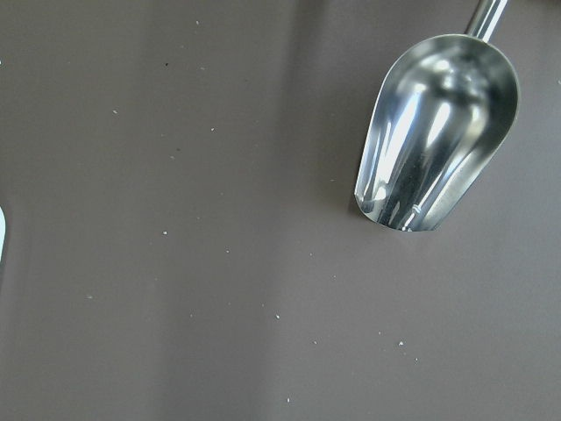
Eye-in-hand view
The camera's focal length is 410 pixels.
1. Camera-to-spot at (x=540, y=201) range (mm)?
319
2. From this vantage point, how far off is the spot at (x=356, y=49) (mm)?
330
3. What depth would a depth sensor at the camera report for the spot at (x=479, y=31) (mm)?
277
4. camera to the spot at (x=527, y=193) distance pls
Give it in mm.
320
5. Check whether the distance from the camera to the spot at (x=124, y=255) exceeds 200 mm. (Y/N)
Y
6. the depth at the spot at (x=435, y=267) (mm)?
324
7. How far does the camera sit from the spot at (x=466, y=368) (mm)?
322
